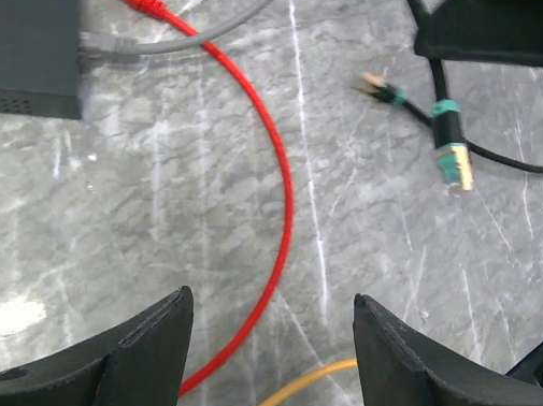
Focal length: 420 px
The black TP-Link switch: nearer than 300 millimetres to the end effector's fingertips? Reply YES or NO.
YES.
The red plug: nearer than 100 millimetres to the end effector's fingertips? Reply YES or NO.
NO.
